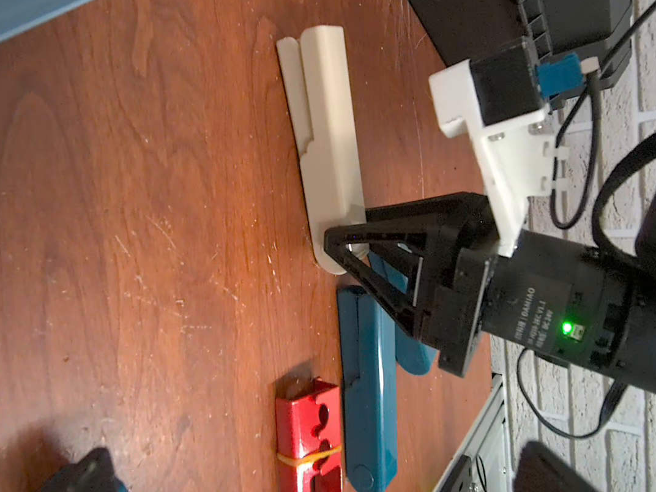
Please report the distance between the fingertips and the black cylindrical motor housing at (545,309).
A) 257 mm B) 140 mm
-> B
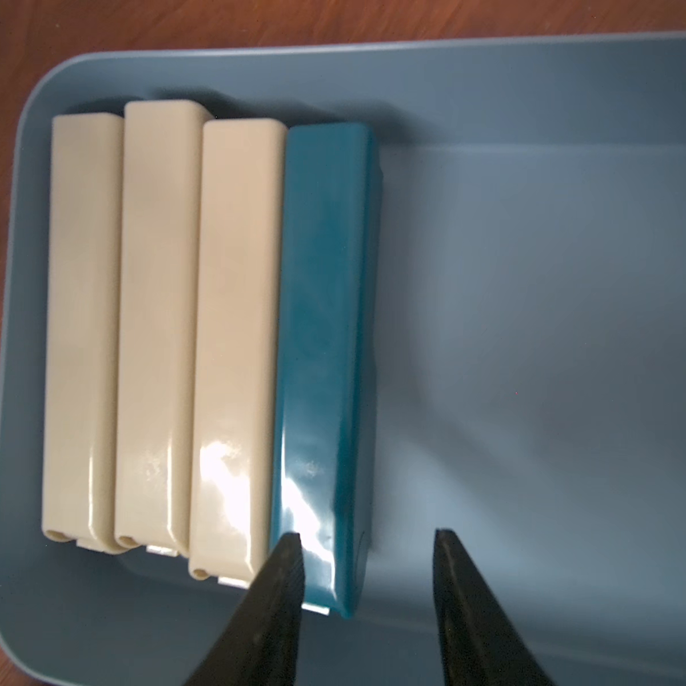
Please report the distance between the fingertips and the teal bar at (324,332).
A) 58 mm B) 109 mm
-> A
